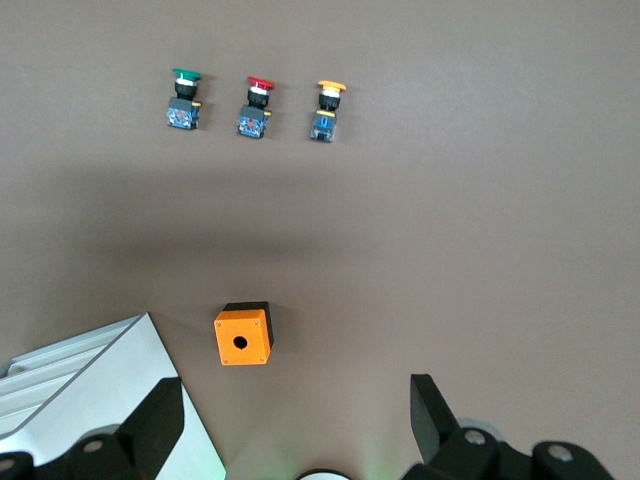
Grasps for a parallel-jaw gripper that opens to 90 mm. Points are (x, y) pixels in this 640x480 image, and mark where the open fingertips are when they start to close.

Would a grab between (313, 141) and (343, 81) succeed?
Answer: Yes

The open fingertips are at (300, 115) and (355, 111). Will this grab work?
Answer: Yes

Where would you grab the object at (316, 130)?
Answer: [[310, 109], [344, 115]]

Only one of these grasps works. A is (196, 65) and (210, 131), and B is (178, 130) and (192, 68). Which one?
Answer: B

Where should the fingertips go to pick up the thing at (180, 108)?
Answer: [[169, 96], [208, 105]]

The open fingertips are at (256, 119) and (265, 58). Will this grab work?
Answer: No

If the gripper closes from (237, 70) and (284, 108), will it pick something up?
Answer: Yes

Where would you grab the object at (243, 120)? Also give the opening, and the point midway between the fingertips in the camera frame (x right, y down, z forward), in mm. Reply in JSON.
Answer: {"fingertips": [[239, 103], [278, 114]], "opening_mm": 58, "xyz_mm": [-90, -188, 547]}

